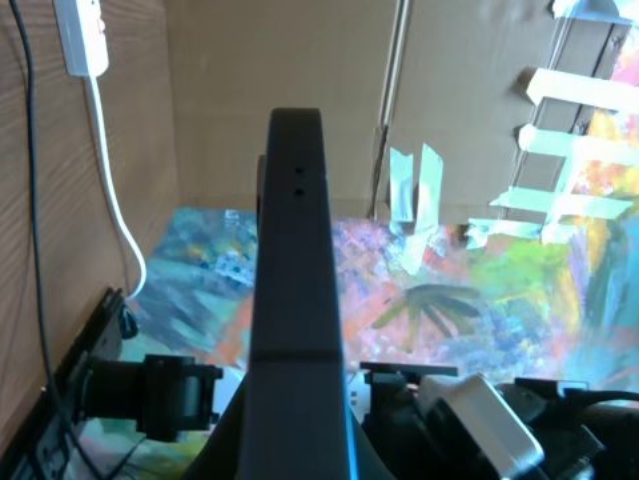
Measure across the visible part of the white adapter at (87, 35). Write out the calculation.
Real size ~ 4.7 cm
Edges: (61, 41), (104, 32)
Apparent size = sqrt((104 - 61)**2 + (41 - 32)**2) = 44 px
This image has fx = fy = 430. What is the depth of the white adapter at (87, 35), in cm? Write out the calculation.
Distance = focal length * real size / apparent size = 430 * 4.7 / 44 = 45.9 cm
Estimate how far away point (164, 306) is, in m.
1.14
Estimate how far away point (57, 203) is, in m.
0.46
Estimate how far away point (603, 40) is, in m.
0.82
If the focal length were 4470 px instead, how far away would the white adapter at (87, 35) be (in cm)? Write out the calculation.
Distance = focal length * real size / apparent size = 4470 * 4.7 / 44 = 477.5 cm
